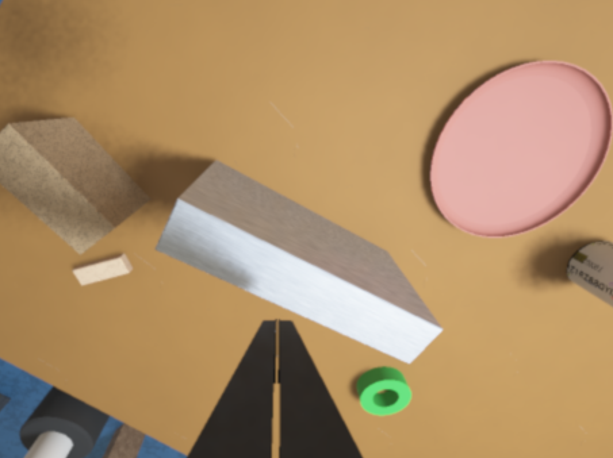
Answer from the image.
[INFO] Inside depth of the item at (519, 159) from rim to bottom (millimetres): 8
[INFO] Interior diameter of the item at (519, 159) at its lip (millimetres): 148
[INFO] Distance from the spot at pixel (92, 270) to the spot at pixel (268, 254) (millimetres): 216
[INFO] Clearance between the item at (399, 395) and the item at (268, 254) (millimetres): 133
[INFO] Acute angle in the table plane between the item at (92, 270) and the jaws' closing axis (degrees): 17
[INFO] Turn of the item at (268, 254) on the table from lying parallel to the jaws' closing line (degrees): 28
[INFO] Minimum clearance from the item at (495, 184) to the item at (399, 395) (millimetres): 191
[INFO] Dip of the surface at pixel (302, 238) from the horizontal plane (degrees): 90
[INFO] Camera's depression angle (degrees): 65
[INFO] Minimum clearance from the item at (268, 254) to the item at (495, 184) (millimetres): 61
